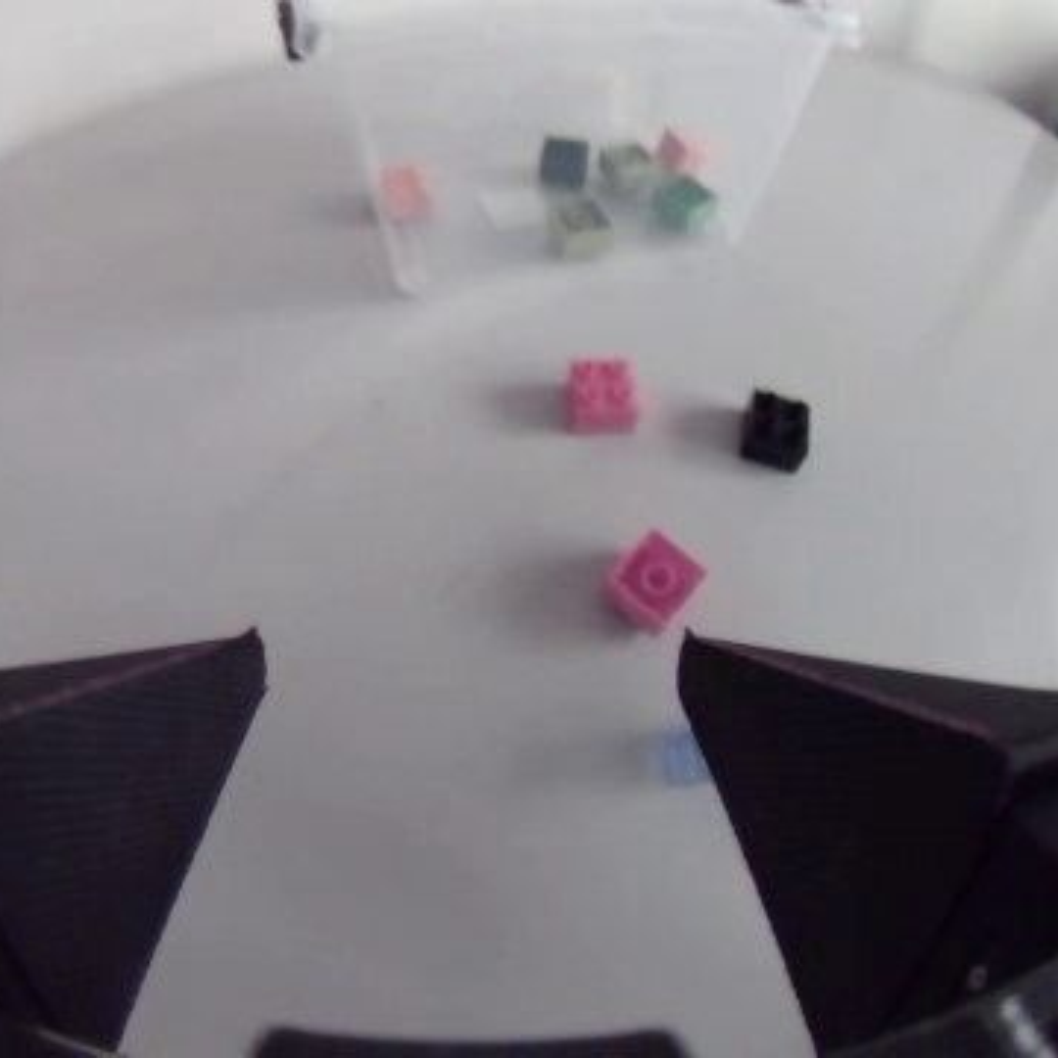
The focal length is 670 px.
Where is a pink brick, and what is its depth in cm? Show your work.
Pixel: (656, 577)
Opposite edges: (623, 556), (681, 606)
Span in pixels = sqrt((681 - 623)^2 + (606 - 556)^2) = 77 px
Physical span ≈ 3.2 cm
Depth = focal length * physical span / span in pixels = 670 * 3.2 / 77 = 27.8 cm
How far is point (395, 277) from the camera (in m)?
0.358
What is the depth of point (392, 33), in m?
0.209
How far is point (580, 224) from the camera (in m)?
0.352
